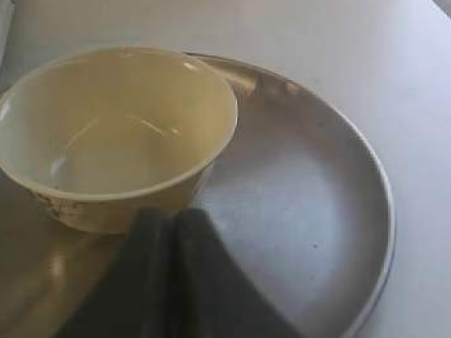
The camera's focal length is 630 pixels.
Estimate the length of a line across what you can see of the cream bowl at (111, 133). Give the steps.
Actual size: about 12.7 cm
Edge pixels: (10, 176), (232, 91)
Size in the image = sqrt((232 - 10)^2 + (176 - 91)^2) = 238 px
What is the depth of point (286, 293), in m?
0.305
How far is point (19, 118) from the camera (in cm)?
37.0
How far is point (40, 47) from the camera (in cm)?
53.1
